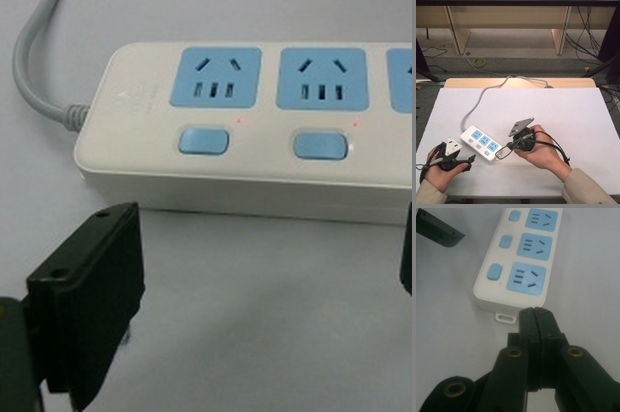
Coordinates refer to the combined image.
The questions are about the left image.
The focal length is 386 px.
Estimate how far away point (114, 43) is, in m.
0.219
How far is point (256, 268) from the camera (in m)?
0.143
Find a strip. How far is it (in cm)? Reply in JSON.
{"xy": [311, 126], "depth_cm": 13.8}
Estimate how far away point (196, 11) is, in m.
0.227
